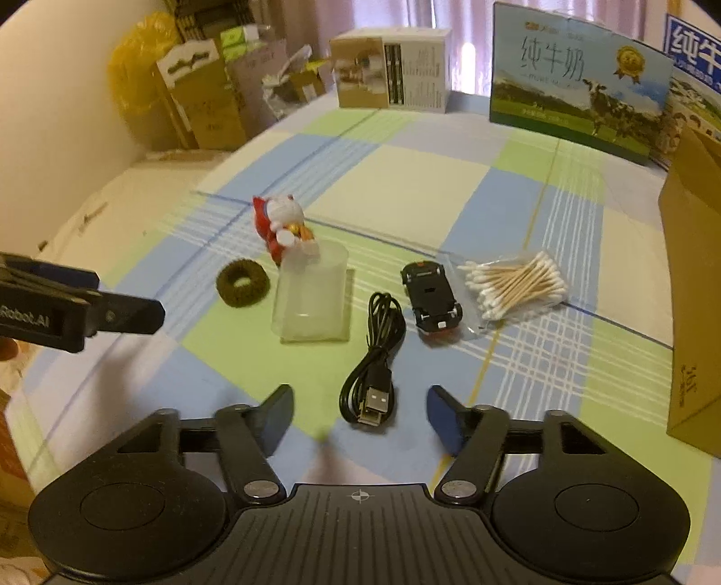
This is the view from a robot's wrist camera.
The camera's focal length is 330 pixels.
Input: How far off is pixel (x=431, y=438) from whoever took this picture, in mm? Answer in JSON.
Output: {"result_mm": 191}
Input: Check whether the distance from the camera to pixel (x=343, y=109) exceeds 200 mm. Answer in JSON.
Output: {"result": true}
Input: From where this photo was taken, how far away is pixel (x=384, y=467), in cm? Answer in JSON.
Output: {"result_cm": 18.3}
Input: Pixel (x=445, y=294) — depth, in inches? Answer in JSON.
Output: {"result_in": 9.0}
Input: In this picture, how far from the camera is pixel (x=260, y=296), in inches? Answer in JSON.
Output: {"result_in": 10.8}
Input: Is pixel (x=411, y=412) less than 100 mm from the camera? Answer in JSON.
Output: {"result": false}
